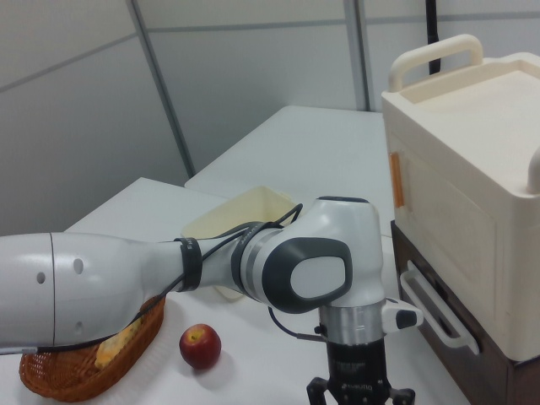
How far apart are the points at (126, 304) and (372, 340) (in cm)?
30.4
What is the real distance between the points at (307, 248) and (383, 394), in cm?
23.0
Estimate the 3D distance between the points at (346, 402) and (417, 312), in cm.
14.9
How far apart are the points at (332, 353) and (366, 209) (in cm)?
19.0
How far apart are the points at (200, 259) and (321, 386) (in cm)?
24.3
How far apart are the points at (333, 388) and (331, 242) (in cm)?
21.9
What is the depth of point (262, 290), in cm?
57.2
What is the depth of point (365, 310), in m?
0.617
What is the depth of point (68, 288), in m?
0.452
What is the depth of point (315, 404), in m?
0.692
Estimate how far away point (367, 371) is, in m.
0.632
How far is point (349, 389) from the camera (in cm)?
66.7
